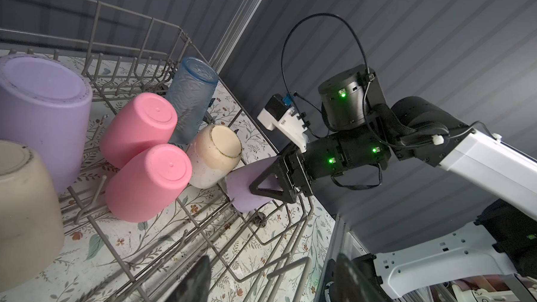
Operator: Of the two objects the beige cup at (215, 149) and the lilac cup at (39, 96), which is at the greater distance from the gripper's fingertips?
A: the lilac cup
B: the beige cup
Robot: B: the beige cup
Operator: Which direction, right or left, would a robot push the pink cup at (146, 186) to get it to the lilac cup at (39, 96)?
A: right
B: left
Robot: B: left
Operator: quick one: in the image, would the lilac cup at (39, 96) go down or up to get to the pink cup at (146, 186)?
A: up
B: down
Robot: B: down
